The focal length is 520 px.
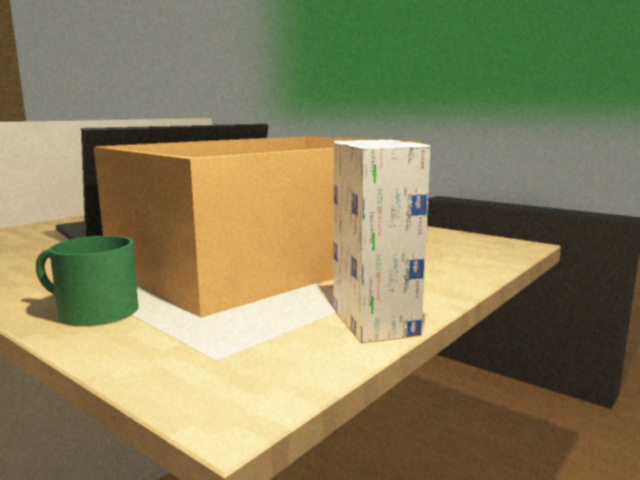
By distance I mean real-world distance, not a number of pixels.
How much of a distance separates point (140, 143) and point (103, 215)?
0.456ft

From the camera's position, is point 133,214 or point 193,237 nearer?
point 193,237

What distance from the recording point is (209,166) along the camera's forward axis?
1.767ft

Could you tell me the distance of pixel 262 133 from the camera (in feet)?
3.044

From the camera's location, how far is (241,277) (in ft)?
1.938

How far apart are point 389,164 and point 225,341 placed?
0.229 m

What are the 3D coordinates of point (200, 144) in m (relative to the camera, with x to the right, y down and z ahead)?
(-0.184, -0.147, 0.806)

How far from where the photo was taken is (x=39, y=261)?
1.922 ft

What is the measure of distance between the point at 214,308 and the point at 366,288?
18.2cm

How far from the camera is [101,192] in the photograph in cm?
71.5

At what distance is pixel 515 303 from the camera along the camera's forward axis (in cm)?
184.4

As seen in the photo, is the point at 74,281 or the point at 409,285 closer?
the point at 409,285

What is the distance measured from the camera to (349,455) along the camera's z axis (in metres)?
1.489

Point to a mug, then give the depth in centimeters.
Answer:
(91, 279), 53.4 centimeters

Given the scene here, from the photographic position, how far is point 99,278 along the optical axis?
21.15 inches

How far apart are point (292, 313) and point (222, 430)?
0.715ft

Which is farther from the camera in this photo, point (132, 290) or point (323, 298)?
point (323, 298)

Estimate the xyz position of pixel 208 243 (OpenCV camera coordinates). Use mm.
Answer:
(-118, 4, 554)
